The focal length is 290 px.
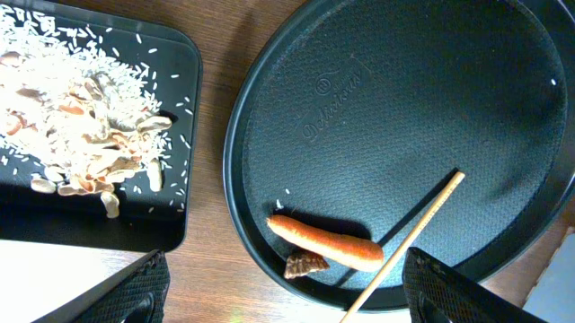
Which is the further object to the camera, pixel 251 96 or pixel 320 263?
pixel 320 263

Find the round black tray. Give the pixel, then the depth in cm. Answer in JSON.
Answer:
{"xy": [405, 107], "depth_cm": 27.3}

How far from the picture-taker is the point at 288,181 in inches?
11.27

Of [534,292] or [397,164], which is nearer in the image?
[397,164]

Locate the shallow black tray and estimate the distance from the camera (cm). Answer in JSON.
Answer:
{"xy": [90, 215], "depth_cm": 27.2}

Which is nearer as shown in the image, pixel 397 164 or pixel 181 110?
pixel 181 110

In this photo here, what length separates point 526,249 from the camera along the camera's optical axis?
340 millimetres

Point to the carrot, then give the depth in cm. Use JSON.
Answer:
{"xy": [324, 242], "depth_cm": 29.6}

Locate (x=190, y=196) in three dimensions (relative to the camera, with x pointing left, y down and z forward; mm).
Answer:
(95, 34, 284)

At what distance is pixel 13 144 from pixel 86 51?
106 millimetres

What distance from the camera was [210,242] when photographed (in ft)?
1.001

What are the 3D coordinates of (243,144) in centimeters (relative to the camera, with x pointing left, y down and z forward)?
(4.1, -1.5, 26.6)

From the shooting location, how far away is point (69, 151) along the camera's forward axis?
0.785 feet

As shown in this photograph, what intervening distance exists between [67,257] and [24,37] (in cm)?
20.7

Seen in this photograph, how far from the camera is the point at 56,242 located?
24.0 cm

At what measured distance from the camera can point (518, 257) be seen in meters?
0.367

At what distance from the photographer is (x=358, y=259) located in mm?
300

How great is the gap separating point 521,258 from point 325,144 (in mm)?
310

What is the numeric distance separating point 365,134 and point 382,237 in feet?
0.408

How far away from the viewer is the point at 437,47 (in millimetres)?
256
